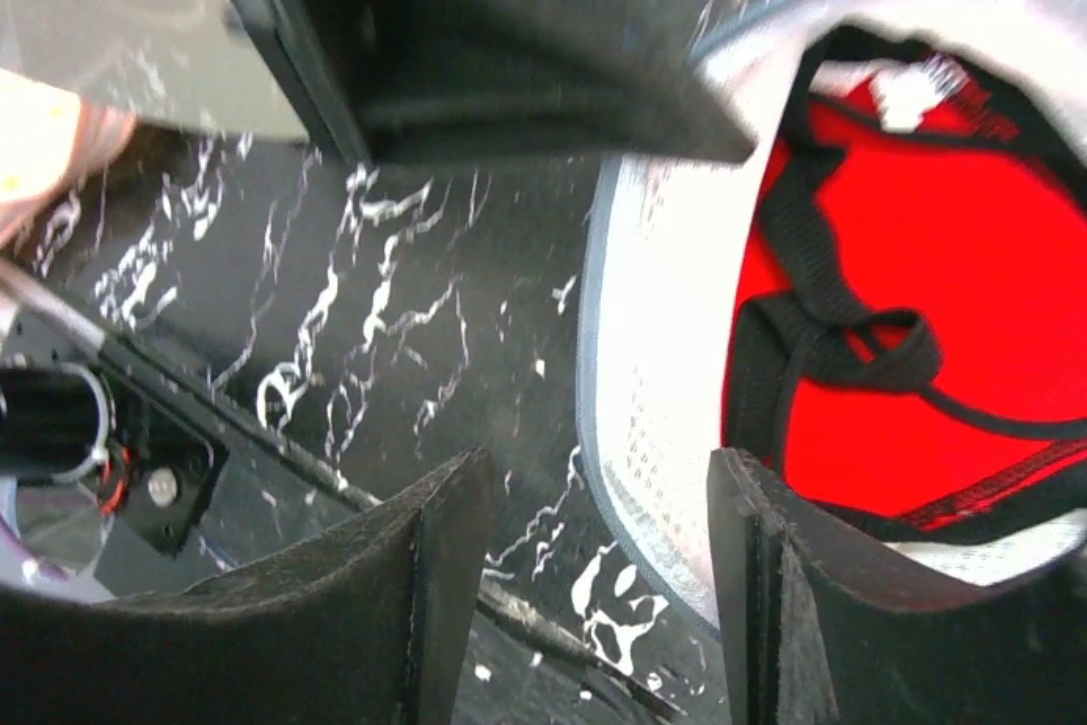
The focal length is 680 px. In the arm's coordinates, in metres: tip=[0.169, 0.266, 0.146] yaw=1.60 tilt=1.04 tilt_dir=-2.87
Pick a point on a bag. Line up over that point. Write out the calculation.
Bag: pixel (662, 361)
Going straight down, the gripper lands at: (623, 461)
Error right in the image ≈ 0.008 m
Error up in the image ≈ 0.025 m
Image right, in the arm's axes = (cos(yaw), sin(yaw)) = (cos(1.60), sin(1.60)) = (-0.029, 1.000)
Image up, in the arm's axes = (-sin(yaw), cos(yaw)) = (-1.000, -0.029)
Move = error right * image right + error up * image up = 0.008 * (-0.029, 1.000) + 0.025 * (-1.000, -0.029) = (-0.025, 0.007) m
New position = tip + move = (0.169, 0.266) + (-0.025, 0.007) = (0.144, 0.273) m
Length of the move = sqrt((-0.025)^2 + 0.007^2) = 0.026 m
Lined up already (within 0.02 m)? 0.026 >= 0.02, so no
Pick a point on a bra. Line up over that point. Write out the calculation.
Bra: pixel (992, 314)
Going straight down, the gripper lands at: (623, 461)
Error right in the image ≈ 0.088 m
Error up in the image ≈ 0.039 m
Image right, in the arm's axes = (cos(yaw), sin(yaw)) = (cos(1.60), sin(1.60)) = (-0.029, 1.000)
Image up, in the arm's axes = (-sin(yaw), cos(yaw)) = (-1.000, -0.029)
Move = error right * image right + error up * image up = 0.088 * (-0.029, 1.000) + 0.039 * (-1.000, -0.029) = (-0.042, 0.087) m
New position = tip + move = (0.169, 0.266) + (-0.042, 0.087) = (0.127, 0.353) m
Length of the move = sqrt((-0.042)^2 + 0.087^2) = 0.097 m
Lined up already (within 0.02 m)? 0.097 >= 0.02, so no
